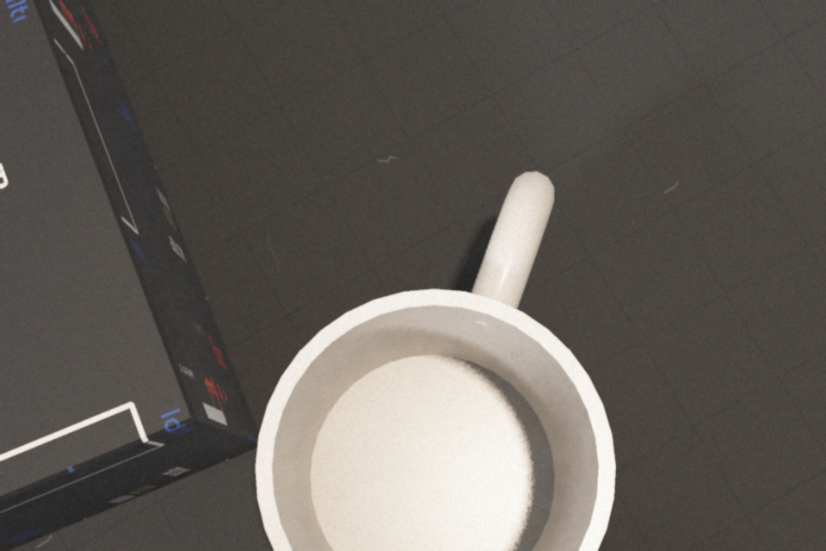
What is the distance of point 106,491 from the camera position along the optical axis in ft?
0.90

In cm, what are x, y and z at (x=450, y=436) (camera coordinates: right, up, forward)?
(1.0, -4.1, 31.3)

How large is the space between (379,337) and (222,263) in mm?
75

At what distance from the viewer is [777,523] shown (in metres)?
0.31

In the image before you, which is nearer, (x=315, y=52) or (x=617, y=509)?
(x=617, y=509)

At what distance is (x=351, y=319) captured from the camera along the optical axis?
0.24m

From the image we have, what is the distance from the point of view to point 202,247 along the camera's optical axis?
0.33m

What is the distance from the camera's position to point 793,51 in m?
0.34

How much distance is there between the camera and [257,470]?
232mm

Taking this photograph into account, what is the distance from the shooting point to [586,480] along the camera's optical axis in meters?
0.25

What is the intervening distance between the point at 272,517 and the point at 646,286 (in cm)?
13.5

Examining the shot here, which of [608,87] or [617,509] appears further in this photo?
[608,87]

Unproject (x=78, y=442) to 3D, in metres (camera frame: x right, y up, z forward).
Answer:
(-0.061, -0.030, 0.223)

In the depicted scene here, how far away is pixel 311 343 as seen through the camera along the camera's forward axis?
0.24m

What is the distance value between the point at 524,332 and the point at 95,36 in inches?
5.74

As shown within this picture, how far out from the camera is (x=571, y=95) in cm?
33.4

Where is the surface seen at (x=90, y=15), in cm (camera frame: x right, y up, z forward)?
(-8.4, 6.8, 32.2)

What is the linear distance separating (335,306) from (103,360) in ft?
0.34

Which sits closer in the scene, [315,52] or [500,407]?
[500,407]

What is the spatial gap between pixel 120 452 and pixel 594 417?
0.09m

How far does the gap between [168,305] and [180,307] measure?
0.055 feet
